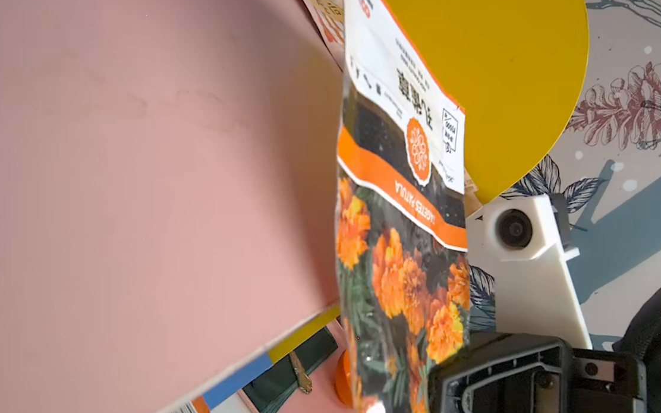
Query: So how far is the surface at <506, 181> from the surface at <62, 198>?
A: 287 mm
B: 183 mm
Result: A
Query: So how far is the surface at <419, 9> from the surface at <161, 298>?
A: 1280 mm
B: 799 mm
C: 499 mm
D: 312 mm
Result: D
Query: So how far is the surface at <100, 250> from the surface at <457, 153>?
A: 162 mm
B: 75 mm
Result: A
Query: Tell me the distance between the camera and the surface at <457, 153>.
A: 123 mm
B: 191 mm
Result: B
